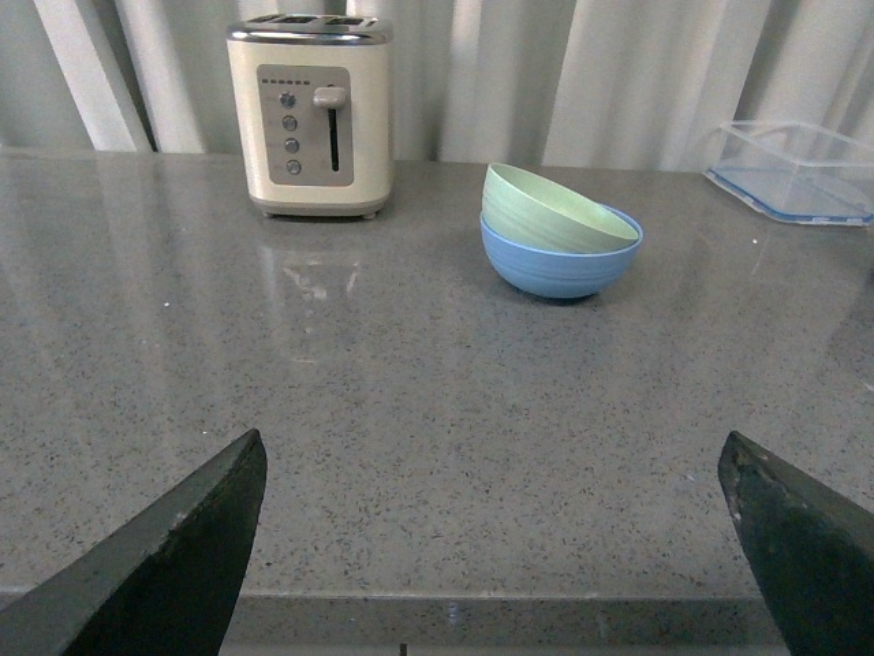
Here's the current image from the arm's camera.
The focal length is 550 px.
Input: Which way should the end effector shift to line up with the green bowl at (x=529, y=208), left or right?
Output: Going by the photo, right.
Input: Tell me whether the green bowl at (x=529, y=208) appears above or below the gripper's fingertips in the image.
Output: The green bowl at (x=529, y=208) appears above the gripper's fingertips in the image.
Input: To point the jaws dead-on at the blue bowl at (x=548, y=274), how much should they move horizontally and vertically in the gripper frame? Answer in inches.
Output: The alignment correction needed for the blue bowl at (x=548, y=274) in the gripper's own frame is 3.0 in to the right and 3.8 in down.
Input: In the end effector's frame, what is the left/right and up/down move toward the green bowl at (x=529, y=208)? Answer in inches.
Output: Go 2.3 in to the right and 1.9 in down.
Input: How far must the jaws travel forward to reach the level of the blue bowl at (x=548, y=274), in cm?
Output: That'd be 30.5 cm.
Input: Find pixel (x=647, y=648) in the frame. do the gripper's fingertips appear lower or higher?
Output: In the frame, the gripper's fingertips appear higher than pixel (x=647, y=648).
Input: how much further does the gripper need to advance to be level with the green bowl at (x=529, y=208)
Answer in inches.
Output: I'd say 12.4 in.
